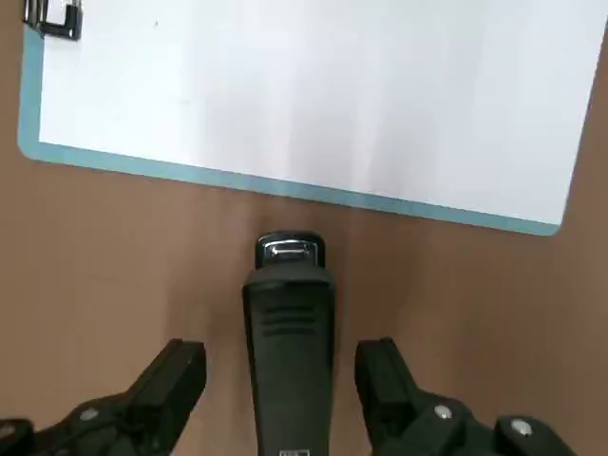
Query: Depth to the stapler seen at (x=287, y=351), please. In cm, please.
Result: 14.4 cm.
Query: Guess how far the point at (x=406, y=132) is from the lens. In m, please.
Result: Approximately 0.206 m.
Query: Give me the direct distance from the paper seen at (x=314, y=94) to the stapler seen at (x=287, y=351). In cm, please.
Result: Straight line: 13.5 cm.
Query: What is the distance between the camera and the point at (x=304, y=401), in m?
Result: 0.153 m from the camera.
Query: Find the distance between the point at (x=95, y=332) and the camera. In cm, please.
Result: I'd say 21.0 cm.
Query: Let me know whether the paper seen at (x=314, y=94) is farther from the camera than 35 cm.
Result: no
